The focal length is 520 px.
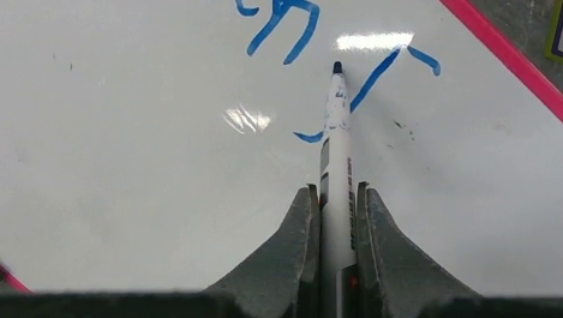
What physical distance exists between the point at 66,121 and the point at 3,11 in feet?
0.169

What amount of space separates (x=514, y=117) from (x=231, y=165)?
11.3 centimetres

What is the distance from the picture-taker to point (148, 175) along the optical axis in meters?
0.239

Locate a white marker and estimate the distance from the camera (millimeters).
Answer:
(335, 133), 152 millimeters

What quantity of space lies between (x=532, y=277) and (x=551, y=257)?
1.2 cm

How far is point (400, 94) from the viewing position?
17.8 cm

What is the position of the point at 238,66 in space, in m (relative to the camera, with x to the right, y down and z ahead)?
(-0.016, -0.035, 0.198)

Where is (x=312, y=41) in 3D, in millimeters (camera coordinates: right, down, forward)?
(11, -42, 182)

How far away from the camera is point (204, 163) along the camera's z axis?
22.4cm

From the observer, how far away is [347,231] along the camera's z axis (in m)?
0.105

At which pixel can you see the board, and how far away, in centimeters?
(83, 90), 23.2 centimeters

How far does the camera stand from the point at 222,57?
19.9 centimetres

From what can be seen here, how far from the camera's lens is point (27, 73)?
9.44 inches

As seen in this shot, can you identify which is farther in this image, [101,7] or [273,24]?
[101,7]

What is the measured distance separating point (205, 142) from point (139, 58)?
0.138 feet

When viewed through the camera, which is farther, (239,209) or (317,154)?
(239,209)

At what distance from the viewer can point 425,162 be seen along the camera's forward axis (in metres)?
0.185

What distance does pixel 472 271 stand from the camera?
198 millimetres

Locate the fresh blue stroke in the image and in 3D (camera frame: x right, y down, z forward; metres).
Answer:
(382, 73), at (0.035, -0.030, 0.177)
